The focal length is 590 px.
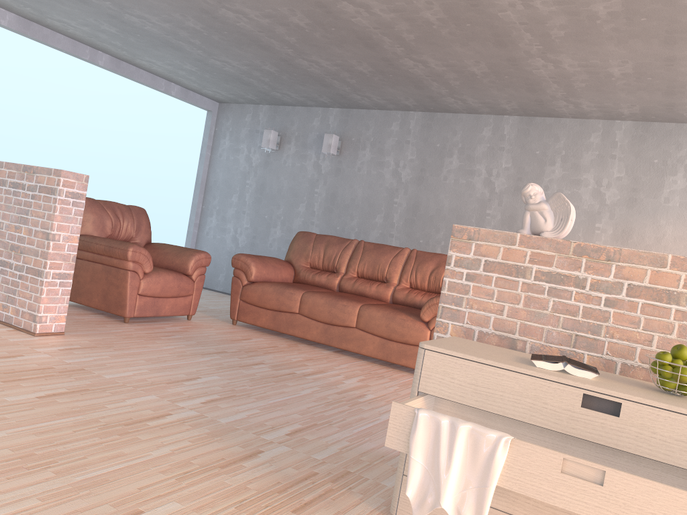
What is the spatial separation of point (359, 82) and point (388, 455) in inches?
159

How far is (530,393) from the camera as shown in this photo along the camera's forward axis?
72.1 inches

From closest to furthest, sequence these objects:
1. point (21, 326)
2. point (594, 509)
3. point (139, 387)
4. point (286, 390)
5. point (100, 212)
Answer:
point (594, 509), point (139, 387), point (286, 390), point (21, 326), point (100, 212)

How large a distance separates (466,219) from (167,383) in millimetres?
3891

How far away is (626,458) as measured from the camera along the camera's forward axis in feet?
5.96

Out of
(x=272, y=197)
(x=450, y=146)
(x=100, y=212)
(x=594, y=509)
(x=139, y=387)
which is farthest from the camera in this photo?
(x=272, y=197)

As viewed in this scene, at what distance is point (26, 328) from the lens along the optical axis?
3.77 meters

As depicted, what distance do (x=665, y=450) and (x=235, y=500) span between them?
1.32m

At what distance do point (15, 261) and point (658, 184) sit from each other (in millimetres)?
5239

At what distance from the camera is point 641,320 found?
2.10 m

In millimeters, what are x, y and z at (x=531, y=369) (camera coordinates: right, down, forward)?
(590, 350, 1864)

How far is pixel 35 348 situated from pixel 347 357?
89.4 inches

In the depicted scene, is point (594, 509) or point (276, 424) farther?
point (276, 424)

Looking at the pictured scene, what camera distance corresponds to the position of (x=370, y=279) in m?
5.56

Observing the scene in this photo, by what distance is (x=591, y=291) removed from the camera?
219 cm

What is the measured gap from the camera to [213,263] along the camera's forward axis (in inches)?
308

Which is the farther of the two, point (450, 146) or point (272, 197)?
point (272, 197)

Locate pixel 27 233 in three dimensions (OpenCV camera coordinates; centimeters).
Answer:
(-204, -15, 383)

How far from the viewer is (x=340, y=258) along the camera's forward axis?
5707 mm

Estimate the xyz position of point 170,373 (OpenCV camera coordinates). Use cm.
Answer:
(-99, 66, 340)

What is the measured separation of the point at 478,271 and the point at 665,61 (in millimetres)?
2649

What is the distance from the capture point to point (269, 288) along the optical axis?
17.1 ft

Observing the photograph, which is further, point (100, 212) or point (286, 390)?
point (100, 212)
